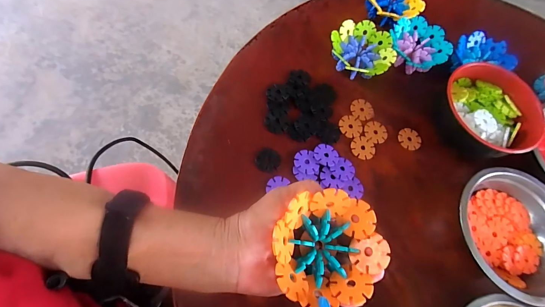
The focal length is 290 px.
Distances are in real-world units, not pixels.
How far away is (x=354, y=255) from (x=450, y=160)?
240 millimetres

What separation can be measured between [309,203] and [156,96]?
0.88 metres

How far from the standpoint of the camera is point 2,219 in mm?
195

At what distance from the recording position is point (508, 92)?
1.220ft

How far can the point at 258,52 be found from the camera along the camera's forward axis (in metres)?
0.42

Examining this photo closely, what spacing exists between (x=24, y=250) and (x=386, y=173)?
0.37m

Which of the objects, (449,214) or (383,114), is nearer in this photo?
(449,214)

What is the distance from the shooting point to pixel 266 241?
8.54 inches

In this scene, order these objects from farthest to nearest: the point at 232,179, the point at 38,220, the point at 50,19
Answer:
the point at 50,19
the point at 232,179
the point at 38,220

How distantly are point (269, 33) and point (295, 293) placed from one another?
1.176 feet

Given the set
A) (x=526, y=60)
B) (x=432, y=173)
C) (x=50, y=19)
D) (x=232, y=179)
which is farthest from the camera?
(x=50, y=19)

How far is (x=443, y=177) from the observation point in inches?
14.93

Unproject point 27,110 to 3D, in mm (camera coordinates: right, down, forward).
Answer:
(-747, -132, 865)

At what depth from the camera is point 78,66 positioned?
0.95 meters

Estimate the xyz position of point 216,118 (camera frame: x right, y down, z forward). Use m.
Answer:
(-0.072, -0.045, 0.373)

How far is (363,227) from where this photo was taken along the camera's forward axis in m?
0.23

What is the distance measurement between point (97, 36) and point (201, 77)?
39.0 centimetres

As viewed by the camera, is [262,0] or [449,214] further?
[262,0]

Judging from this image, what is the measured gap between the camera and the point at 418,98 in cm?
42.6

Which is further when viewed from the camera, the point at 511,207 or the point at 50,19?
the point at 50,19

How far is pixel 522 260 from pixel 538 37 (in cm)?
40.7

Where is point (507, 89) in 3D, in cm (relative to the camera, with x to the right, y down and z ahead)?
(29.9, -8.2, 37.1)

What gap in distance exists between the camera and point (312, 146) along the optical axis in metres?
0.37
